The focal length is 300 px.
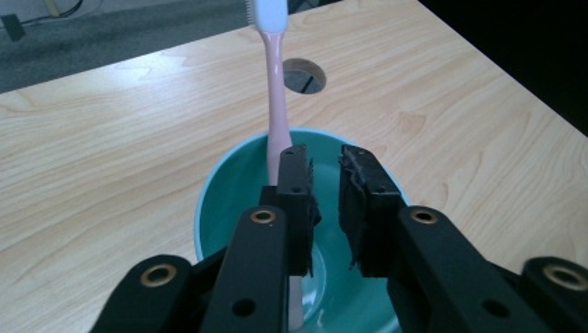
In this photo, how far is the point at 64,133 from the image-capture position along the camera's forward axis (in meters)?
0.218

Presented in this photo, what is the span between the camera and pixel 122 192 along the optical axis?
205 mm

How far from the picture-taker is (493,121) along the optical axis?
327mm

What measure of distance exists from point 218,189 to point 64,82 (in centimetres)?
21.1

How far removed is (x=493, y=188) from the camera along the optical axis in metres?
0.277

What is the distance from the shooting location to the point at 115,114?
23.5 centimetres

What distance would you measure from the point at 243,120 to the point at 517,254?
0.833 feet

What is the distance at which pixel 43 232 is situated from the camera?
182 millimetres

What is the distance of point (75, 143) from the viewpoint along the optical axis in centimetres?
21.6

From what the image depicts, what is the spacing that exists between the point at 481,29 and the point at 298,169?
1230 millimetres

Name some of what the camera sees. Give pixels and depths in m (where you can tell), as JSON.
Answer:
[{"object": "pink toothbrush", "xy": [276, 83]}, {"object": "cup", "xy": [222, 188], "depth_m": 0.124}]

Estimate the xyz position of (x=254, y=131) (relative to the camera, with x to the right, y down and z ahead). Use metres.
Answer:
(-0.034, -0.030, 0.255)

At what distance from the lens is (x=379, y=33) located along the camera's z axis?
0.368 metres

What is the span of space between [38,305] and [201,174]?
0.384ft

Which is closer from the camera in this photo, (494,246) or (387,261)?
(387,261)

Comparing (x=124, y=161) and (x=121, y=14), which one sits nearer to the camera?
(x=124, y=161)

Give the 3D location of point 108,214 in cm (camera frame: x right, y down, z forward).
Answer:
(-12.1, 3.1, 19.5)

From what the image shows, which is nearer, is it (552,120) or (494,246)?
(494,246)
